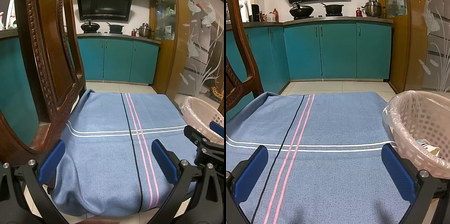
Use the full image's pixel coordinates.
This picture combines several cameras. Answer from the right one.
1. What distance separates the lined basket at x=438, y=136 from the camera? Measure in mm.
Roughly 344 mm.
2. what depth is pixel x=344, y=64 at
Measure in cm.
Roughly 154 cm.
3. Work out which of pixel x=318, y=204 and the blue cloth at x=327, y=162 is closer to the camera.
Pixel x=318, y=204.
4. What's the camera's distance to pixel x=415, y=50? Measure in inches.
Roughly 36 in.
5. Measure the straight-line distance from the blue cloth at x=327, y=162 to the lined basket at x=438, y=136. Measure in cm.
Roughly 36 cm.
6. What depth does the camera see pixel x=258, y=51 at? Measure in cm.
Roughly 90 cm.
